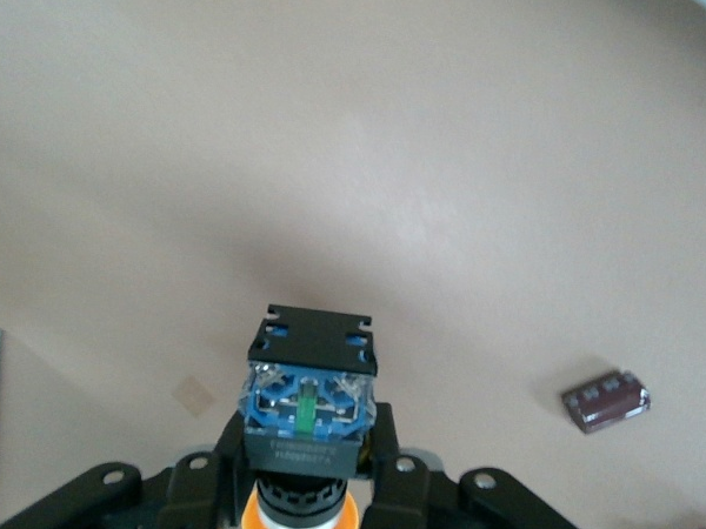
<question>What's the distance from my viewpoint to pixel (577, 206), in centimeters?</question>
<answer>Around 34.7 cm.</answer>
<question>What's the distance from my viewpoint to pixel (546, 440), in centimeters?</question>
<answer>Around 36.3 cm.</answer>
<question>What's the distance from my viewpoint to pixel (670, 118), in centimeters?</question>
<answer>Around 34.1 cm.</answer>
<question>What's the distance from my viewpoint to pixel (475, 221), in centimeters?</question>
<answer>Around 35.0 cm.</answer>
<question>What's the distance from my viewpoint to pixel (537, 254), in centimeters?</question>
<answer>Around 35.1 cm.</answer>
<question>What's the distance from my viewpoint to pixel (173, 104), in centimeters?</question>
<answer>Around 34.8 cm.</answer>
